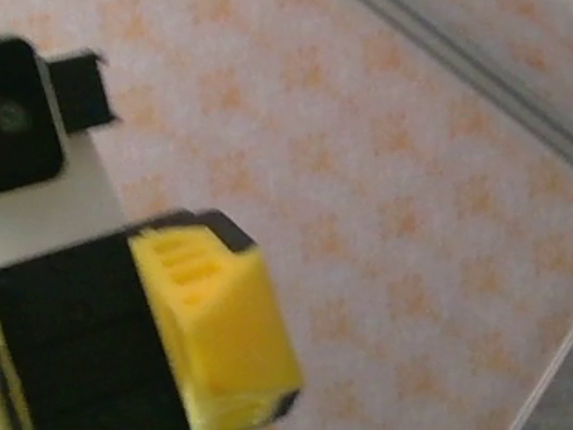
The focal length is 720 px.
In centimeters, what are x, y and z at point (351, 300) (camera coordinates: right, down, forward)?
(7.5, 9.7, 81.4)

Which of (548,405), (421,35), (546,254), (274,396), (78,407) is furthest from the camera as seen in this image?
(546,254)

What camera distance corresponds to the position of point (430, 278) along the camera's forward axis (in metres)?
0.827

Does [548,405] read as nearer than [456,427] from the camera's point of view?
Yes

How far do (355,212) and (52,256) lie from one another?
62.5 cm

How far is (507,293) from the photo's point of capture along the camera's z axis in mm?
841

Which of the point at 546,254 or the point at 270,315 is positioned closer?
the point at 270,315

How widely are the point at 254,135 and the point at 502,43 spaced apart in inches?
11.10

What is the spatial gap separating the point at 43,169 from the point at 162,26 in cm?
59.6

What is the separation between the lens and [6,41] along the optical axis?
0.197m

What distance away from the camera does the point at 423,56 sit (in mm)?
813

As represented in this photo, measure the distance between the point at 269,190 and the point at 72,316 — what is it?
597mm

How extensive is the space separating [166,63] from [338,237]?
0.266m

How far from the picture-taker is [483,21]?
2.399ft

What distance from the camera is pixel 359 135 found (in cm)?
80.7

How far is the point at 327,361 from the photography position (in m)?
0.813

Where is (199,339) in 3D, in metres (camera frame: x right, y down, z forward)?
(-0.016, 0.024, 0.137)

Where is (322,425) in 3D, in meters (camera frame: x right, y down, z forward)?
(0.042, 0.240, 0.816)

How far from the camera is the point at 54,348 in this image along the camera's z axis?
20.0cm

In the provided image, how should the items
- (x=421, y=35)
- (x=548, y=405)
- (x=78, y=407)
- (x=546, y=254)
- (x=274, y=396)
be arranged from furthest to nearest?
(x=546, y=254) → (x=421, y=35) → (x=548, y=405) → (x=78, y=407) → (x=274, y=396)

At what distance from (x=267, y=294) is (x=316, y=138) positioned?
25.52 inches

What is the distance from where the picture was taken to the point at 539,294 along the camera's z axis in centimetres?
84.7
